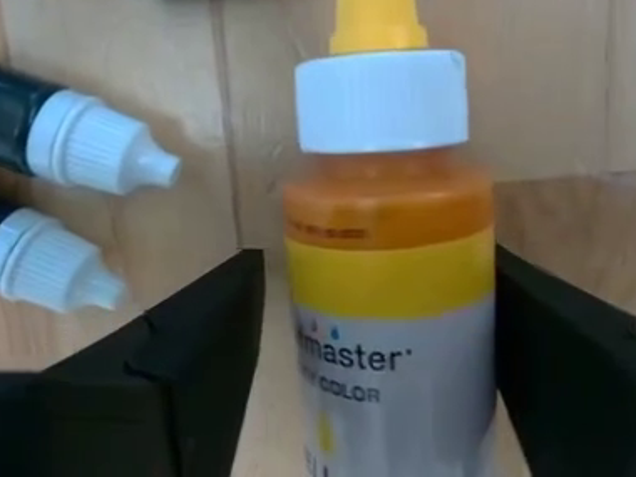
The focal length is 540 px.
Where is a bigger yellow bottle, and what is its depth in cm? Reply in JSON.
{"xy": [389, 208], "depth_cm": 7.4}
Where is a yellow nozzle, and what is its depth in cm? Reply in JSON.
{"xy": [377, 25], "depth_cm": 8.0}
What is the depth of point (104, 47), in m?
0.101
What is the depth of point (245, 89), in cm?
10.1
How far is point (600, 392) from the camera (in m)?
0.065
